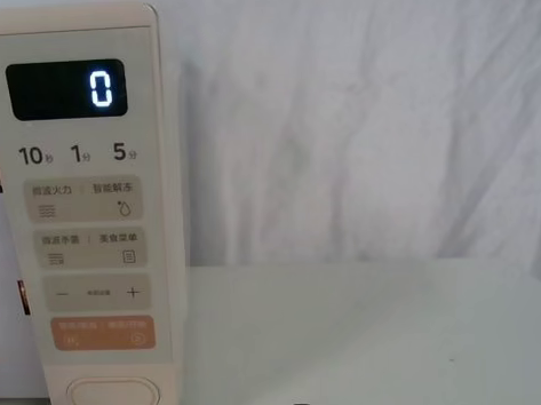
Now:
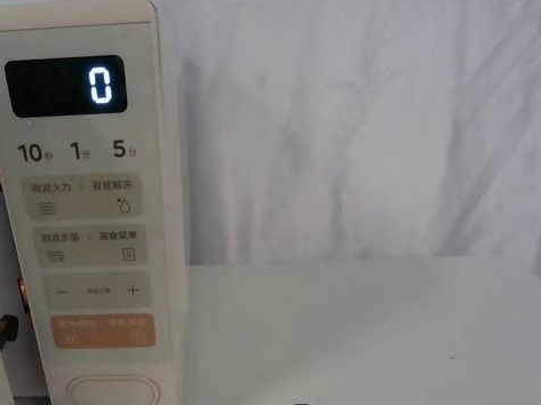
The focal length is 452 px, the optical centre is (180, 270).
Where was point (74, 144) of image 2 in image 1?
[75, 147]
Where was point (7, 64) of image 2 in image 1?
[8, 67]
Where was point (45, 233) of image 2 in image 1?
[45, 236]
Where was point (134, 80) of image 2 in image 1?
[134, 83]
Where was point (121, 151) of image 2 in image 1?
[122, 154]
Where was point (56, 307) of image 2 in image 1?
[56, 309]
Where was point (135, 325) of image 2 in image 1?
[135, 327]
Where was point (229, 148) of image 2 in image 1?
[229, 149]
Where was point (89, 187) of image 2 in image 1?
[90, 189]
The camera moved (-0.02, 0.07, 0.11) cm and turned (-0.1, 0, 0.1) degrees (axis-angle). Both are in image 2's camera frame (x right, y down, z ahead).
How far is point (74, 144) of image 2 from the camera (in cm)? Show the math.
Match in image 1: (75, 147)
Lens distortion: small
Corrected for the turn = (75, 147) rotated by (0.1, 0, -0.1) degrees = (75, 146)
Shift in y = 146 - 144 = 2 px, too small to triangulate
Depth by eye ~ 21.0 cm
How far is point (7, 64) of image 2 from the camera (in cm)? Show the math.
Match in image 1: (8, 67)
Lens distortion: small
Corrected for the turn = (8, 67) rotated by (0.1, 0, -0.1) degrees = (8, 66)
Shift in y = 66 - 64 = 2 px, too small to triangulate
Depth by eye ~ 19.4 cm
